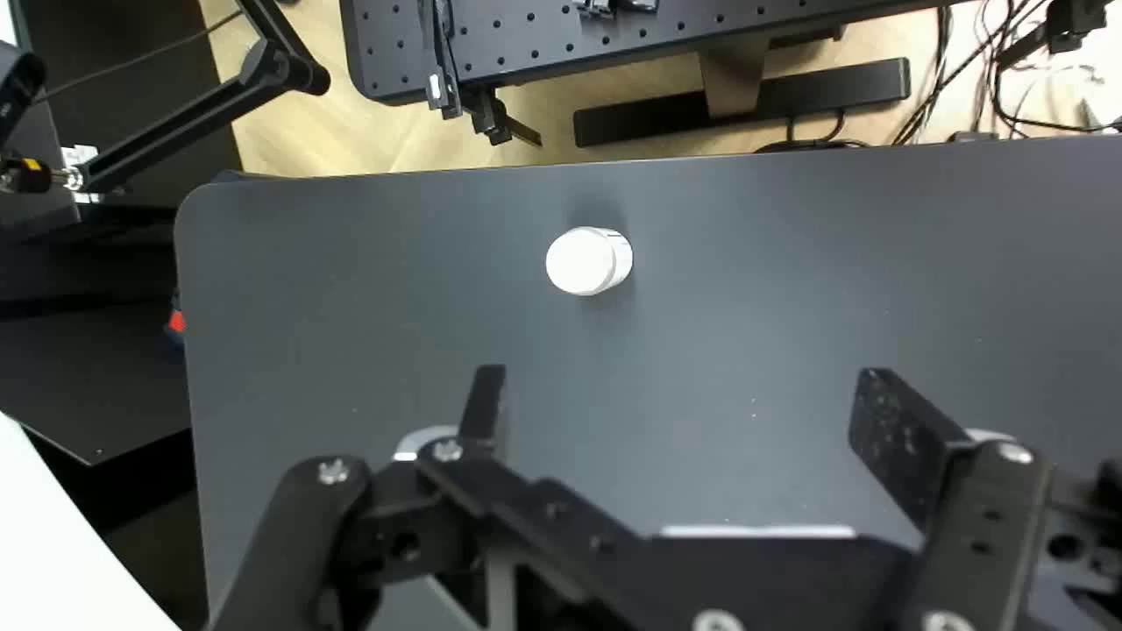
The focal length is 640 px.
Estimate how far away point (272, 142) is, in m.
1.478
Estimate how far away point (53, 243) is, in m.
1.234
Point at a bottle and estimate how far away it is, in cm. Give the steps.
Pixel: (585, 261)
Edges: (589, 226), (589, 295)
Apparent size = 295 − 226 = 69 px
Physical size ≈ 4.9 cm
Distance = focal length × physical size / apparent size = 640 × 4.9 / 69 = 45.4 cm
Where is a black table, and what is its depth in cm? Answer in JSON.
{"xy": [351, 289], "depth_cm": 62.0}
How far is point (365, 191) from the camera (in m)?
0.603
